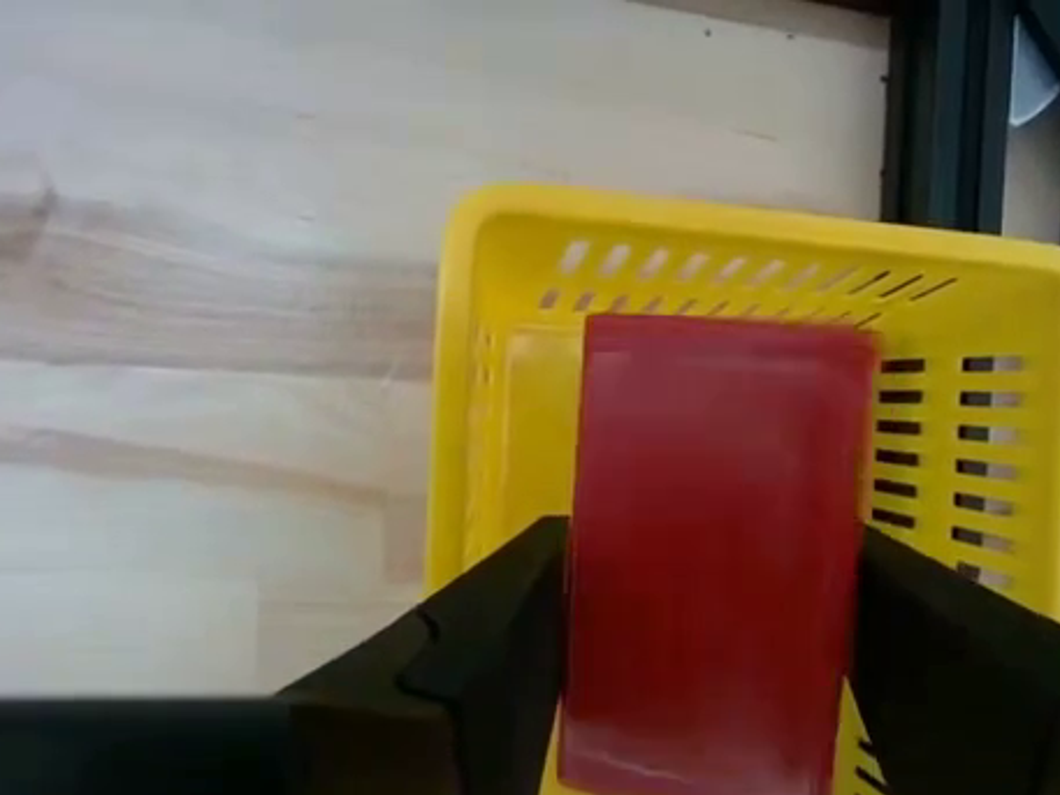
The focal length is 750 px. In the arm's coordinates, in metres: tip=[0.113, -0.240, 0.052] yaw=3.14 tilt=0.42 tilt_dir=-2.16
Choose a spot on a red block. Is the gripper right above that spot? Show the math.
Red block: at (715, 529)
Spot straight below the gripper: (706, 549)
Error right in the picture ~ -0.006 m
Error up in the picture ~ 0.006 m
Picture right, in the arm's axes = (cos(yaw), sin(yaw)) = (cos(3.14), sin(3.14)) = (-1.000, 0.002)
Picture up, in the arm's axes = (-sin(yaw), cos(yaw)) = (-0.002, -1.000)
Move = error right * picture right + error up * picture up = -0.006 * (-1.000, 0.002) + 0.006 * (-0.002, -1.000) = (0.006, -0.006) m
Goal = tip + move = (0.113, -0.240) + (0.006, -0.006) = (0.119, -0.246) m
Length of the move = sqrt(0.006**2 + (-0.006)**2) = 0.008 m
Lined up (within 0.02 m)? 0.008 < 0.02, so yes
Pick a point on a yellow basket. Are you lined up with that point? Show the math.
Yellow basket: at (973, 302)
Spot straight below the gripper: (706, 549)
Error right in the picture ~ 0.063 m
Error up in the picture ~ 0.041 m
Picture right, in the arm's axes = (cos(yaw), sin(yaw)) = (cos(3.14), sin(3.14)) = (-1.000, 0.002)
Picture up, in the arm's axes = (-sin(yaw), cos(yaw)) = (-0.002, -1.000)
Move = error right * picture right + error up * picture up = 0.063 * (-1.000, 0.002) + 0.041 * (-0.002, -1.000) = (-0.063, -0.041) m
Goal = tip + move = (0.113, -0.240) + (-0.063, -0.041) = (0.050, -0.281) m
Length of the move = sqrt((-0.063)**2 + (-0.041)**2) = 0.075 m
Lined up (within 0.02 m)? 0.075 >= 0.02, so no
